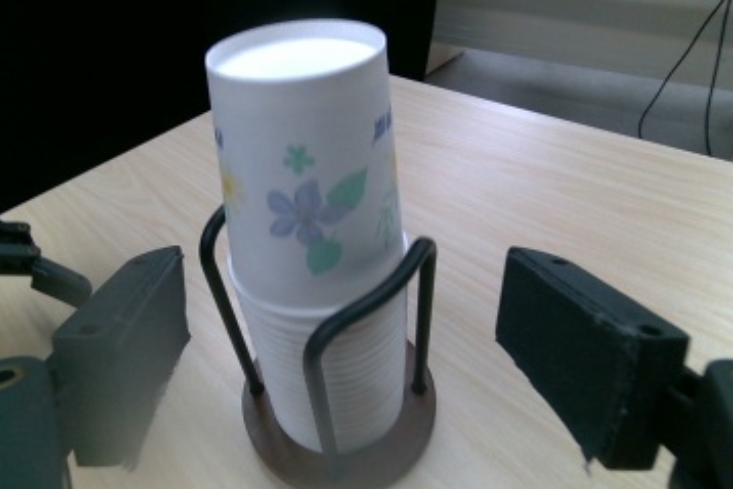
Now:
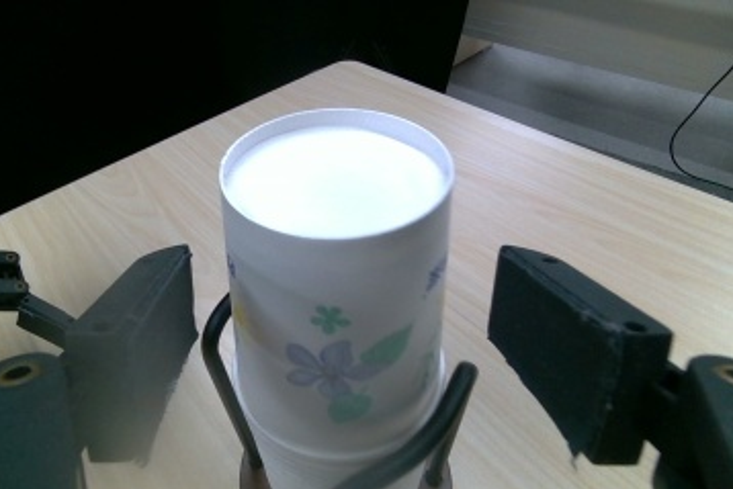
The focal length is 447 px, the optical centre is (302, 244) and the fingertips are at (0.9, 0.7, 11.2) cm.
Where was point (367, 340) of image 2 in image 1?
[330, 180]
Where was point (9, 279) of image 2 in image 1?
[22, 245]
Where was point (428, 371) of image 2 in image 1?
[389, 230]
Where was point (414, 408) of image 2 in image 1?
[380, 266]
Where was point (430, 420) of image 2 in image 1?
[393, 273]
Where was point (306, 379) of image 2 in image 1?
[285, 228]
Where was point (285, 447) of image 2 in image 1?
[275, 311]
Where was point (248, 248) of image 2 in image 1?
[231, 108]
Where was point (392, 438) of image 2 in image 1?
[361, 290]
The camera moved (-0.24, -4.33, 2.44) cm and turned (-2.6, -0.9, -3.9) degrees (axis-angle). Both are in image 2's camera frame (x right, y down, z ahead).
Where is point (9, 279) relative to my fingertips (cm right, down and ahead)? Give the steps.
In image 1: (22, 245)
Lens distortion: small
Corrected for the turn = (22, 245) rotated by (2.6, 0.9, 3.9) degrees = (32, 206)
Parallax in y = 206 - 279 = -73 px
Pixels from centre = 206 - 244 = -38 px
Depth = (focal length * move down - pixels from centre * move ahead) / parallax = (447 * (-4.33) - (-38) * 2.44) / (-73) = (-1935.51 - (-92.72)) / (-73) = -1842.79 / (-73) = 25.2 cm
Right of the camera ~ -16.7 cm
Down from the camera ~ 2.0 cm
From the fingertips = (right, down, depth) - fingertips = (-16.7, 2.0, 25.2) - (0.9, 0.7, 11.2) = (-17.6, 1.3, 14.0) cm
If I closed now, would that point be between the fingertips? no
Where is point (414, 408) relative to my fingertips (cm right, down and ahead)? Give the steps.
In image 1: (380, 266)
Lens distortion: small
Corrected for the turn = (380, 266) rotated by (2.6, 0.9, 3.9) degrees = (386, 251)
Parallax in y = 251 - 408 = -157 px
Pixels from centre = 251 - 244 = 7 px
Depth = (focal length * move down - pixels from centre * move ahead) / parallax = (447 * (-4.33) - 7 * 2.44) / (-157) = (-1935.51 - 17.08) / (-157) = -1952.59 / (-157) = 12.4 cm
Right of the camera = (x - centre x) * depth / focal length = (414 - 302) * 12.4 / 447 = 3.1 cm
Down from the camera = (y - centre y) * depth / focal length = (408 - 244) * 12.4 / 447 = 4.5 cm
From the fingertips = (right, down, depth) - fingertips = (3.1, 4.5, 12.4) - (0.9, 0.7, 11.2) = (2.2, 3.8, 1.2) cm
If I closed now, would that point be between the fingertips? no
